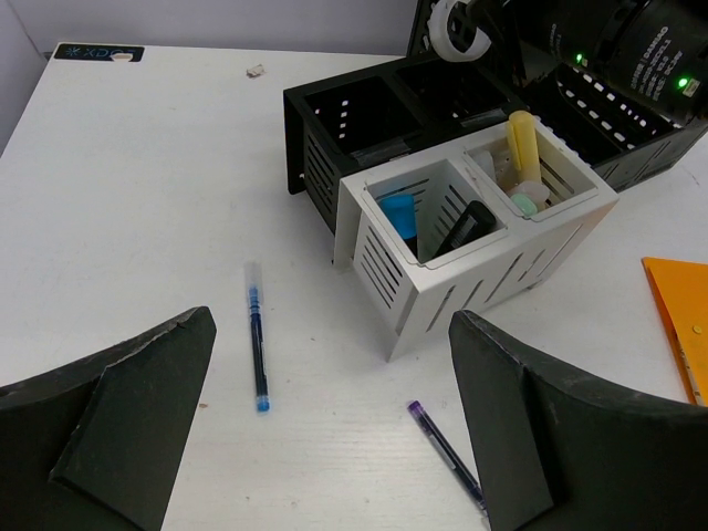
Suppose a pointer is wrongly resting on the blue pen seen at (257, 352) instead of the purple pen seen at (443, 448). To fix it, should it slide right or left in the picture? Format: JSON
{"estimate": "right"}
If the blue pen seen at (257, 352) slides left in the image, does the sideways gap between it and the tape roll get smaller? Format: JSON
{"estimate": "no"}
